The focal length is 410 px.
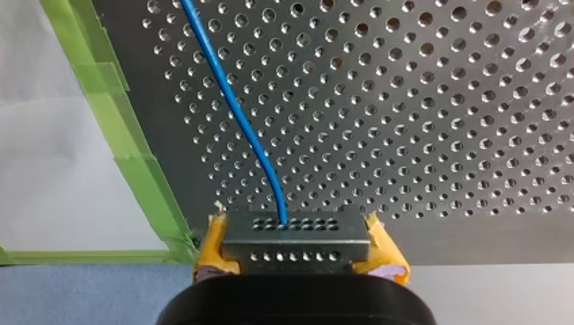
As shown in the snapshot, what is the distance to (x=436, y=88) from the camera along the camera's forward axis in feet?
0.948

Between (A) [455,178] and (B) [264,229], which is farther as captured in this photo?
(A) [455,178]

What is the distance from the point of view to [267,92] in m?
0.313

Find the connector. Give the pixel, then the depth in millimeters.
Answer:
[295,251], 113 millimeters

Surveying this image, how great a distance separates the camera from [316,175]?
14.00 inches

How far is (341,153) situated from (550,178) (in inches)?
6.35

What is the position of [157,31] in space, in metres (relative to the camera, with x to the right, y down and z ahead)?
(-0.096, -0.104, 0.298)

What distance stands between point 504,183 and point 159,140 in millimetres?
292

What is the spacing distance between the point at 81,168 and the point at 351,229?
36.5cm

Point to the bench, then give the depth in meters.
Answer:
(439,102), 0.295 meters

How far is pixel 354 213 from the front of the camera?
0.410 feet

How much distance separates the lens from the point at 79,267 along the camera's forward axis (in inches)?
20.83

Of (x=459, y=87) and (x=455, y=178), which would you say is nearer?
(x=459, y=87)

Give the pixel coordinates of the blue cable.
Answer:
(230, 102)

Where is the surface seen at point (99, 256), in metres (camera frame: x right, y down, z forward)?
(-0.232, 0.101, 0.501)

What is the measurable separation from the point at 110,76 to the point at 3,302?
437 mm

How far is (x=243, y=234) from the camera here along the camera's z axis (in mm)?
115

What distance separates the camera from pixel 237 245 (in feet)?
0.370

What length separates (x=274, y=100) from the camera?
0.317 metres

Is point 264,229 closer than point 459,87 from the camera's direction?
Yes
